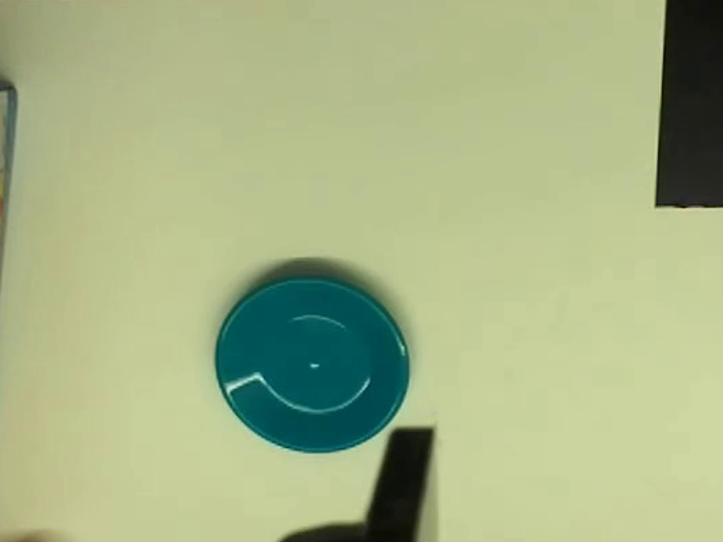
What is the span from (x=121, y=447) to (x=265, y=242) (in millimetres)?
140

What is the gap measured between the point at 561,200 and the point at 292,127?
0.138 meters

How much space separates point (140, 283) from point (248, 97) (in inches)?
4.39

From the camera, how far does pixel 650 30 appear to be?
473 mm

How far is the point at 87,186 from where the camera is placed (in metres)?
0.527

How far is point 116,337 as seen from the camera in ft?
1.778

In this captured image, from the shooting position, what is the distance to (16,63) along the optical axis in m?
0.518

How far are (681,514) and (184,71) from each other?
1.145 ft

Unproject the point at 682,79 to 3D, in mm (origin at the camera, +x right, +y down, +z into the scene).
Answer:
(157, -94, 476)

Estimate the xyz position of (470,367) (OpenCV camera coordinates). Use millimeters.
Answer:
(58, 51, 522)

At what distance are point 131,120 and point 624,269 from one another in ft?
0.840

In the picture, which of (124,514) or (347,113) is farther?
(124,514)

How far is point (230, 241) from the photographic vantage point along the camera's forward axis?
522mm

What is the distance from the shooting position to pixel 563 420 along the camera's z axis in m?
0.524

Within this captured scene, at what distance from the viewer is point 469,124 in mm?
494

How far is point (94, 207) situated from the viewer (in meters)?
0.529

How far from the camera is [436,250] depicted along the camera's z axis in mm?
511

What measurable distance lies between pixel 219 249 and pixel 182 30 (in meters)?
0.107

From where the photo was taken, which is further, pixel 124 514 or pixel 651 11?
pixel 124 514

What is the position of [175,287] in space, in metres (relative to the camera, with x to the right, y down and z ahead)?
(-0.093, 0.009, 0.532)

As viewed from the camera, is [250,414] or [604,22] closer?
[604,22]
